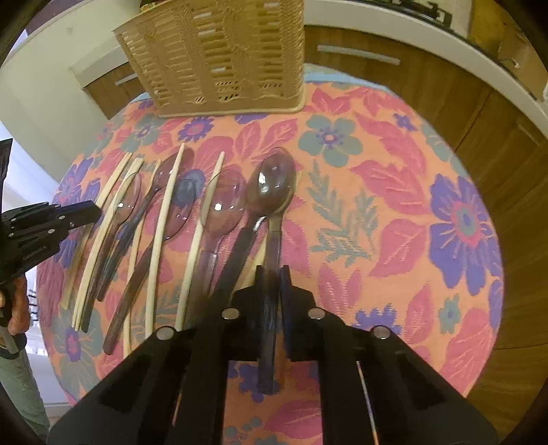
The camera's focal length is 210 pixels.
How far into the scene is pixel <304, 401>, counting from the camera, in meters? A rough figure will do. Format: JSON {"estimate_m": 0.10}
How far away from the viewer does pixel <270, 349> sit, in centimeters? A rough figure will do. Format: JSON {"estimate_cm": 11}
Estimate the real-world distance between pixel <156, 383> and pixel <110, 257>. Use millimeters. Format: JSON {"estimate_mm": 159}
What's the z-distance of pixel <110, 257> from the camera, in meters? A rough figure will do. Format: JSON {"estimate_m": 0.15}
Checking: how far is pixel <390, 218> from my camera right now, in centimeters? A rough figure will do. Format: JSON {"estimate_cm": 14}
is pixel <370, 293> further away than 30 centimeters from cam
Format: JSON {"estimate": false}
